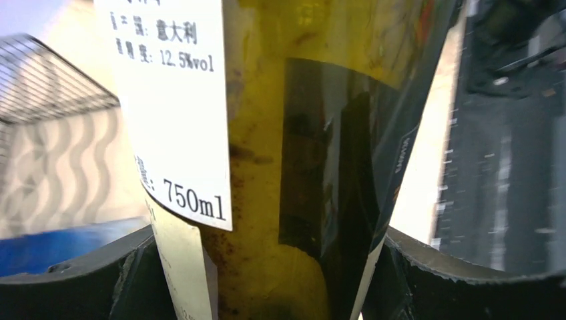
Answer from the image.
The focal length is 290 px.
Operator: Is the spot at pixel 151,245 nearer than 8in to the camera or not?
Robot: Yes
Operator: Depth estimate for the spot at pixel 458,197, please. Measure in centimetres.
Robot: 32.8cm
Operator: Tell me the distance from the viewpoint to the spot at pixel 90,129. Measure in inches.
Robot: 17.2in
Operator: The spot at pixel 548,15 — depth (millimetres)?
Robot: 326mm
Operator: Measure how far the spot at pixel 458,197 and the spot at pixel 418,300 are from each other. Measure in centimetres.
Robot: 30.1cm
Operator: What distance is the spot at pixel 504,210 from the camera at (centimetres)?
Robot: 31.4cm
